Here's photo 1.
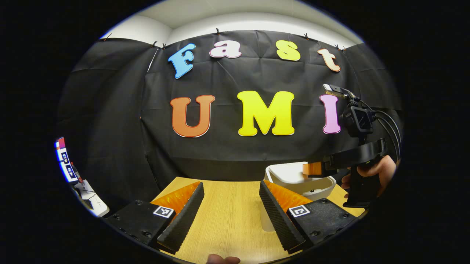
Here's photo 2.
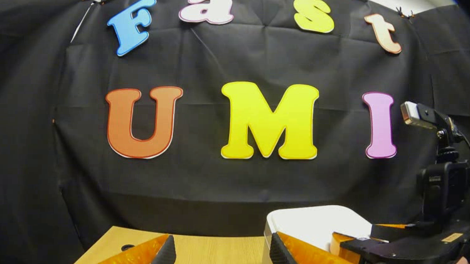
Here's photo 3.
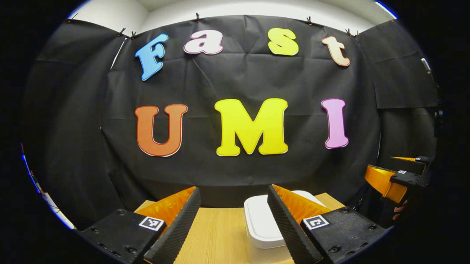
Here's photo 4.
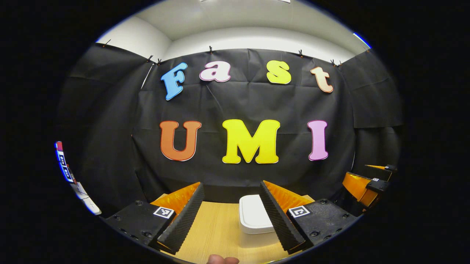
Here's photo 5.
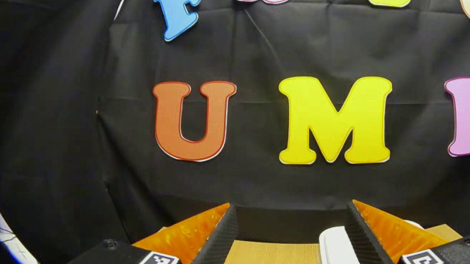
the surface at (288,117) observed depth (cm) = 62.7
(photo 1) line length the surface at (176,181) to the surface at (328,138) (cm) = 108.8
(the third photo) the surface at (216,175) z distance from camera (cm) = 62.2
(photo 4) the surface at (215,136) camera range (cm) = 66.2
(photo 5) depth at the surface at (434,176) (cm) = 50.4
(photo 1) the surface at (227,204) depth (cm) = 47.8
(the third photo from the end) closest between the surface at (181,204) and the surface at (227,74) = surface at (181,204)
